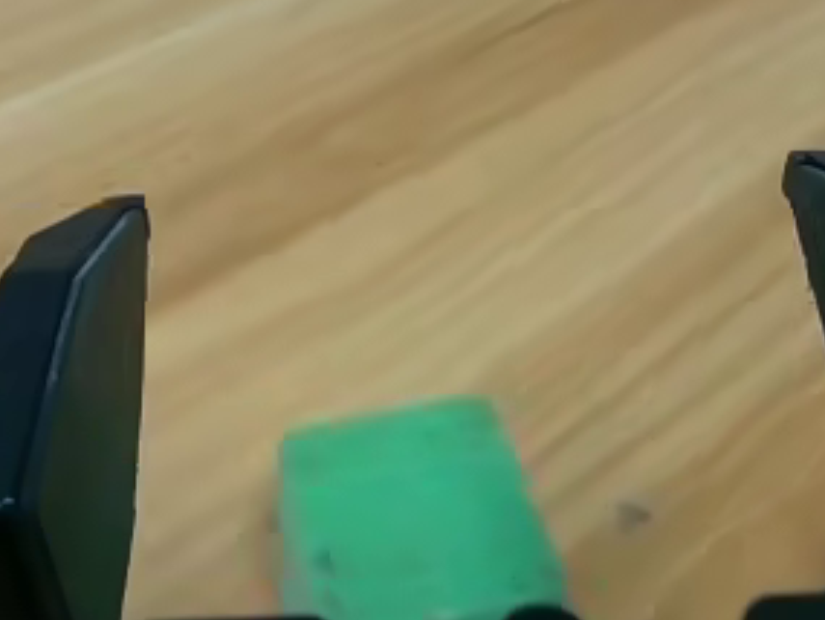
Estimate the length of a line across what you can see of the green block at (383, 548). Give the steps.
Real size ≈ 4.3 cm
Opposite edges: (282, 568), (538, 518)
Size in the image = sqrt((538 - 282)^2 + (568 - 518)^2) = 261 px
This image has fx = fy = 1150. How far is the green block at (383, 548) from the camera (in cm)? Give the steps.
Distance from the camera = focal length * real size / size in the image = 1150 * 4.3 / 261 = 18.9 cm
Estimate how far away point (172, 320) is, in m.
0.262
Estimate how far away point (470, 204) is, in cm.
29.1
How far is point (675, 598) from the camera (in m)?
0.219
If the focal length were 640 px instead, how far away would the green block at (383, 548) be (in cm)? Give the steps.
Distance from the camera = focal length * real size / size in the image = 640 * 4.3 / 261 = 10.5 cm
